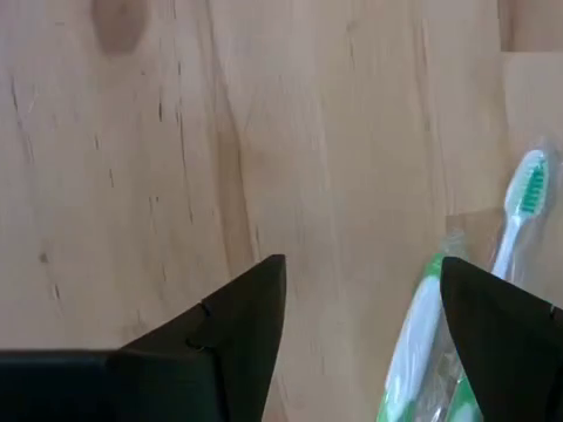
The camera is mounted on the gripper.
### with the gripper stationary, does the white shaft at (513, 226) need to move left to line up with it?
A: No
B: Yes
B

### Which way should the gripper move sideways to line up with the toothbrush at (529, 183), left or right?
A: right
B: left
A

